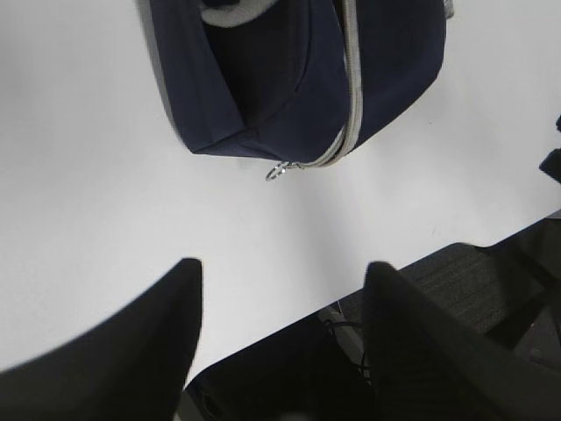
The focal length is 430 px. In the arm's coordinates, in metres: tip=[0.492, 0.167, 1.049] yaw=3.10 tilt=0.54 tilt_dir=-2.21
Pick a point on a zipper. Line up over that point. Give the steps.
Zipper: pixel (355, 116)
Where the gripper would land: (182, 251)
Error right in the image ≈ 0.089 m
Error up in the image ≈ 0.094 m
Image right, in the arm's axes = (cos(yaw), sin(yaw)) = (cos(3.10), sin(3.10)) = (-0.999, 0.042)
Image up, in the arm's axes = (-sin(yaw), cos(yaw)) = (-0.042, -0.999)
Move = error right · image right + error up · image up = 0.089 · (-0.999, 0.042) + 0.094 · (-0.042, -0.999) = (-0.093, -0.090) m
Goal = tip + move = (0.492, 0.167) + (-0.093, -0.090) = (0.399, 0.077) m
Distance to move = √((-0.093)² + (-0.090)²) = 0.129 m
Lined up already (within 0.02 m)? 0.129 ≥ 0.02, so no
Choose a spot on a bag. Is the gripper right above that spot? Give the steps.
Bag: pixel (291, 82)
Where the gripper would land: (182, 251)
Error right in the image ≈ 0.036 m
Error up in the image ≈ 0.101 m
Image right, in the arm's axes = (cos(yaw), sin(yaw)) = (cos(3.10), sin(3.10)) = (-0.999, 0.042)
Image up, in the arm's axes = (-sin(yaw), cos(yaw)) = (-0.042, -0.999)
Move = error right · image right + error up · image up = 0.036 · (-0.999, 0.042) + 0.101 · (-0.042, -0.999) = (-0.040, -0.099) m
Goal = tip + move = (0.492, 0.167) + (-0.040, -0.099) = (0.452, 0.068) m
Distance to move = √((-0.040)² + (-0.099)²) = 0.107 m
Lined up (within 0.02 m)? 0.107 ≥ 0.02, so no
